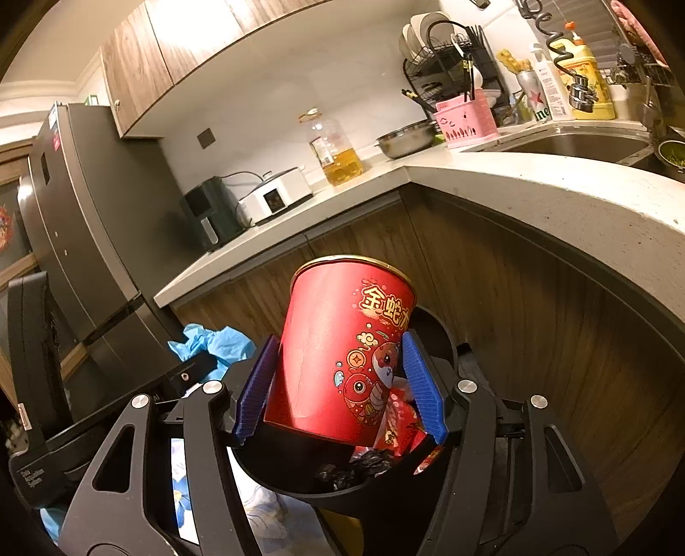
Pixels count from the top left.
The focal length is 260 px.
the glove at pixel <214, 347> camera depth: 17 cm
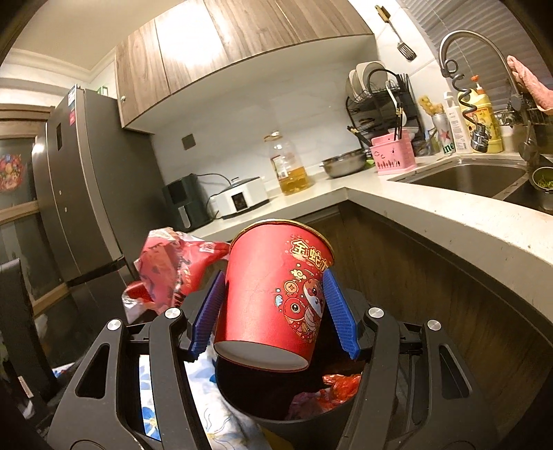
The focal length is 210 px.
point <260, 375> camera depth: 28 cm
